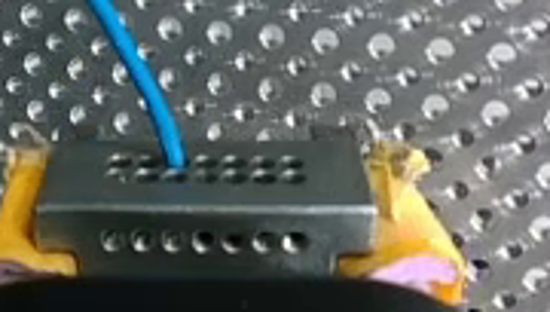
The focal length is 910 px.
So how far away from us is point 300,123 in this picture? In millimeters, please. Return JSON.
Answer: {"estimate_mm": 344}
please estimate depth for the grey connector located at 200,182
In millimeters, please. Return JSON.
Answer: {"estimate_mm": 118}
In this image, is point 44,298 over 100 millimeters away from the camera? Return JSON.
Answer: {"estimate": false}
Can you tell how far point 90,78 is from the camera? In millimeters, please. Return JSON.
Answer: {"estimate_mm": 361}
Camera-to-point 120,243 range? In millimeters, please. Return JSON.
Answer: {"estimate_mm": 115}
